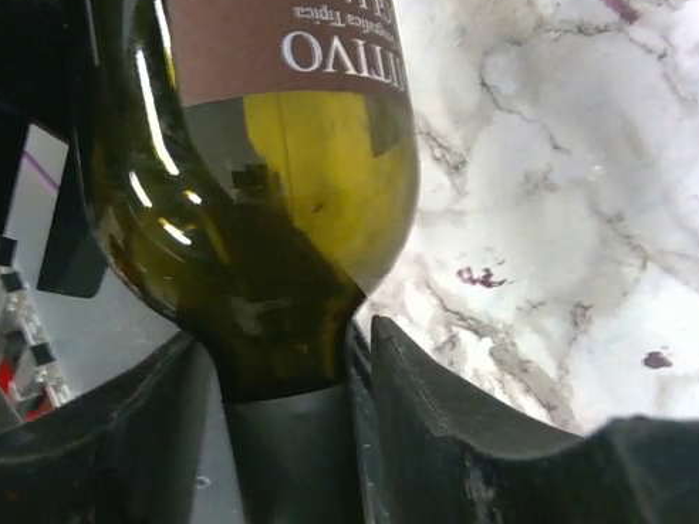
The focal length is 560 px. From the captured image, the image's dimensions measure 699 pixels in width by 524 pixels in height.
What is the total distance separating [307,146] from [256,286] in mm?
27

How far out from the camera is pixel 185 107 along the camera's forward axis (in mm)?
95

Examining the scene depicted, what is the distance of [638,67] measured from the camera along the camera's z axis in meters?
0.216

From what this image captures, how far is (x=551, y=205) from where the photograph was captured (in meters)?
0.249

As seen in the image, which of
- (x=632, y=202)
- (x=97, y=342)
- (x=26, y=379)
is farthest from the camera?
(x=26, y=379)

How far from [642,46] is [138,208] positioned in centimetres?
20.0

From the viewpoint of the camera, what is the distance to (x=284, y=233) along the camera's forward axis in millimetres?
101

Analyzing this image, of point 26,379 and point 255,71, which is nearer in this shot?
point 255,71

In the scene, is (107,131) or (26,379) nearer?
(107,131)

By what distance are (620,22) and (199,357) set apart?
201 millimetres

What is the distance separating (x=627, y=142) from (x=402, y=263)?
12.7 centimetres

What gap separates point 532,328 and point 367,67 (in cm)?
19.5

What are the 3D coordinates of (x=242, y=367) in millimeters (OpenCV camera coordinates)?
(-22, 21, 112)

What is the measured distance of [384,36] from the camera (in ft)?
0.362

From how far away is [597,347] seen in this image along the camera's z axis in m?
0.250

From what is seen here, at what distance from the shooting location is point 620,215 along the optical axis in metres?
0.232

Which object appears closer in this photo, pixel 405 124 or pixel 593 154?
pixel 405 124

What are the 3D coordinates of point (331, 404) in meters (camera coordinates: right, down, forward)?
(-0.004, 0.029, 0.114)

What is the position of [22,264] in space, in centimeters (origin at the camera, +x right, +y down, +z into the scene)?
(-45.9, 0.4, 74.9)

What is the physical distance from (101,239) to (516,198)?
0.196m

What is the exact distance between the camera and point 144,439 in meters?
0.086

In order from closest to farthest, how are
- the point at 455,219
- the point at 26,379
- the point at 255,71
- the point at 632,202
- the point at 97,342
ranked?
the point at 255,71 → the point at 632,202 → the point at 455,219 → the point at 97,342 → the point at 26,379

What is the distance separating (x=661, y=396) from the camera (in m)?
0.237
